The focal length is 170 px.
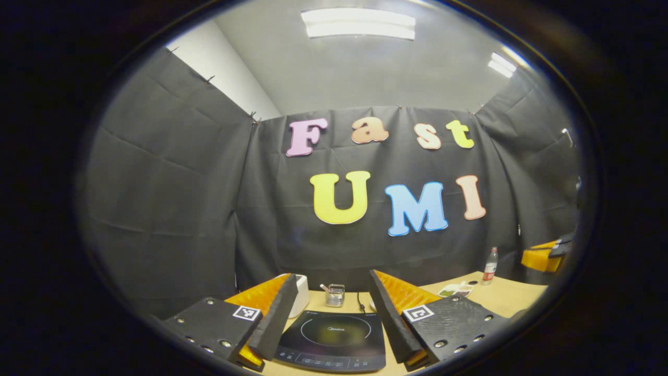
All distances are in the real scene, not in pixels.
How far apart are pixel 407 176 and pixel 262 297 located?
1.030 metres

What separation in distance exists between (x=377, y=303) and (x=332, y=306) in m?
0.705

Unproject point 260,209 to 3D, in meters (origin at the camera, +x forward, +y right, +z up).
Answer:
(0.985, -0.468, -0.137)

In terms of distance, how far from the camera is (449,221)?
815mm

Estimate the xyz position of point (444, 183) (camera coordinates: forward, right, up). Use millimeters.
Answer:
(904, 711, 52)

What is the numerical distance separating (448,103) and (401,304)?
10.332 ft

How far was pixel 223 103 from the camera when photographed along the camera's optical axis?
938 millimetres

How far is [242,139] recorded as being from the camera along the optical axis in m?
1.175

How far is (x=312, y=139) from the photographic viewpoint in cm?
116.0

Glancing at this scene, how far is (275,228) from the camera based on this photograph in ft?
3.135

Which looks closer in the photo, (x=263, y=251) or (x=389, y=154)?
(x=263, y=251)

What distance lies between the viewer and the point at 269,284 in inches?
4.67

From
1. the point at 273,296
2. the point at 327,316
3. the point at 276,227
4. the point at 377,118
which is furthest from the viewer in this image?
the point at 377,118

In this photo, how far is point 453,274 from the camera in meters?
0.686

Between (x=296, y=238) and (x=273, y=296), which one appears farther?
(x=296, y=238)

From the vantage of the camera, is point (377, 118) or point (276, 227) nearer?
point (276, 227)

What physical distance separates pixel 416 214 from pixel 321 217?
0.553m

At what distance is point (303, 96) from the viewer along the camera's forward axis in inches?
90.06

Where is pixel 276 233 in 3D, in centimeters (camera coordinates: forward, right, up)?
(94.2, -34.8, -29.3)

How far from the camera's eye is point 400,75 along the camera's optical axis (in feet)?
5.734

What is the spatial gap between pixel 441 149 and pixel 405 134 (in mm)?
302

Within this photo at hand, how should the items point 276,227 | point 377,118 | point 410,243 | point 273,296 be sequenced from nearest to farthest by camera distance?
point 273,296
point 410,243
point 276,227
point 377,118

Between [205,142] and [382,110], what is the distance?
4.475ft
